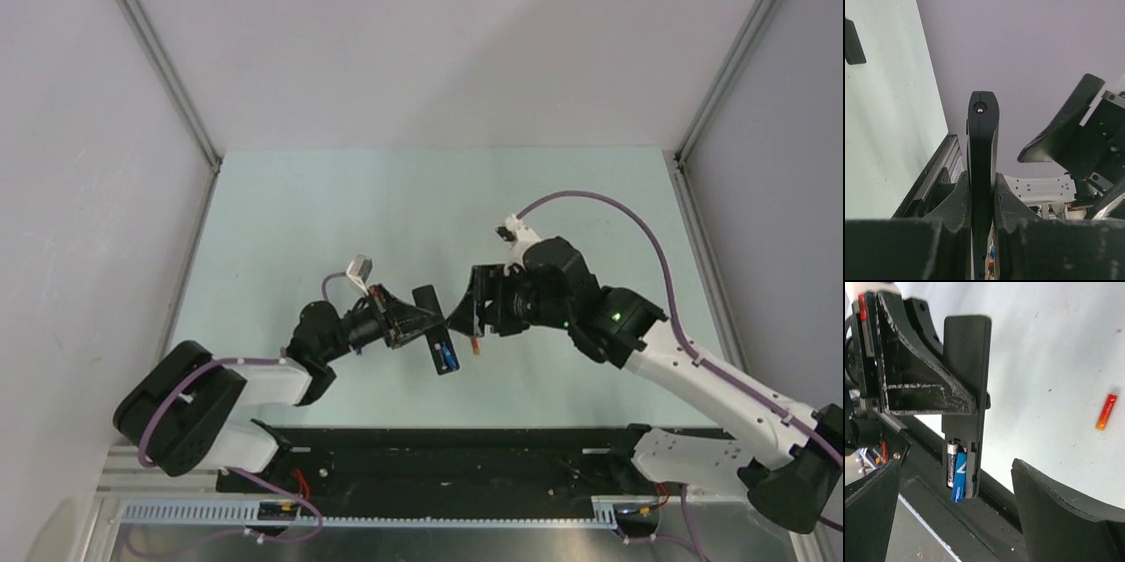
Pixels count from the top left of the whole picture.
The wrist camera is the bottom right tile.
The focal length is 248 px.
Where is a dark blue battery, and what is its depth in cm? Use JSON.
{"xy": [951, 463], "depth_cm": 21.6}
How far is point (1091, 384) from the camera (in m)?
0.302
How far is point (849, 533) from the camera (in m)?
0.080
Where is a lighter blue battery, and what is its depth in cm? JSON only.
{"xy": [961, 480], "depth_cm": 21.3}
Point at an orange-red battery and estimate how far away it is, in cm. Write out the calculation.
Position in the image: (1107, 412)
Opposite edges: (1099, 429), (1114, 394)
Apparent size = √((1114 - 1099)² + (429 - 394)²) = 38 px
Physical size ≈ 4.4 cm
Distance from the camera = focal length · physical size / apparent size = 248 · 4.4 / 38 = 28.7 cm
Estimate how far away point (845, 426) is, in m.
0.441
